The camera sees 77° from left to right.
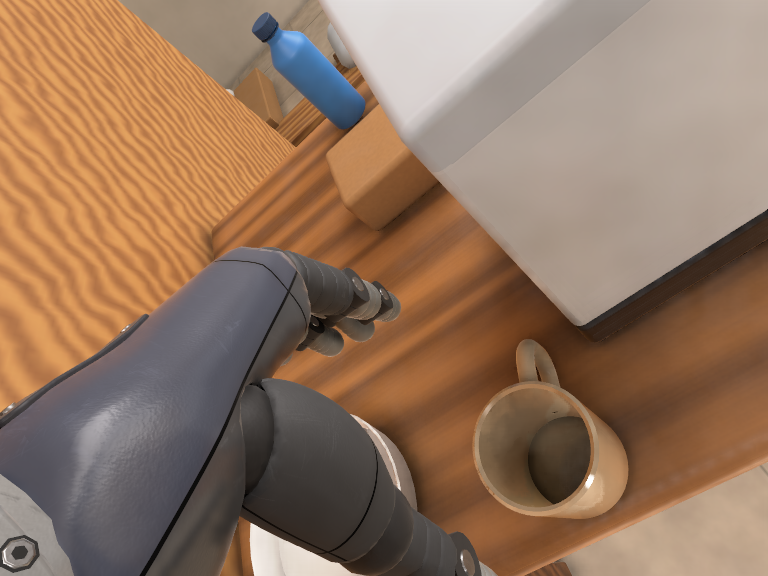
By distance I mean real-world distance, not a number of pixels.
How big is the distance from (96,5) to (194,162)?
0.405 meters

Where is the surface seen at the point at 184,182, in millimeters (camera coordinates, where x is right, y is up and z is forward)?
(-333, 176, 803)

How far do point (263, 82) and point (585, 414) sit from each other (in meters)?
2.597

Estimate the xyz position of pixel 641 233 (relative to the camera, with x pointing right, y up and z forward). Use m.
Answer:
(0.134, 0.028, 0.250)

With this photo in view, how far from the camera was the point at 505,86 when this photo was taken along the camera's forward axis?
0.163 m

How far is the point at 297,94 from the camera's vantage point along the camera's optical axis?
7.861 ft

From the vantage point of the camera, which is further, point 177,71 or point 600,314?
point 177,71

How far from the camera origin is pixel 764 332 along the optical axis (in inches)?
11.05

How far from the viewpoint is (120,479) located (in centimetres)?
6.8

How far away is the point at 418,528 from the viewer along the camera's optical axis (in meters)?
0.124

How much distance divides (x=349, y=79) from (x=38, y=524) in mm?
2165

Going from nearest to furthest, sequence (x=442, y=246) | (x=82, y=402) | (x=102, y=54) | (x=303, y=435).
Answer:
(x=82, y=402), (x=303, y=435), (x=442, y=246), (x=102, y=54)

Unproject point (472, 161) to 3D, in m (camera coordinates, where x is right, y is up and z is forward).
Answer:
(0.034, 0.048, 0.183)

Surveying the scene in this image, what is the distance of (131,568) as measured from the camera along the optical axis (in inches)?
2.49

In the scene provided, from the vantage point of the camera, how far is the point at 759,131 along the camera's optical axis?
8.61 inches

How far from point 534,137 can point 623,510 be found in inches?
9.28

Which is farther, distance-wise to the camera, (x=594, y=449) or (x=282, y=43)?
(x=282, y=43)

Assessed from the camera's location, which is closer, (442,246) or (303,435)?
(303,435)

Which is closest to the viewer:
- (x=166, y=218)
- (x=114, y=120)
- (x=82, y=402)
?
(x=82, y=402)

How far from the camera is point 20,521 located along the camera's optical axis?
6.0 cm

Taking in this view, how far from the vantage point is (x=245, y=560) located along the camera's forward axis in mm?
450

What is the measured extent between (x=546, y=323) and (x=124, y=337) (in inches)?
12.56

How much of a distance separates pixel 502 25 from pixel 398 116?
0.044 meters
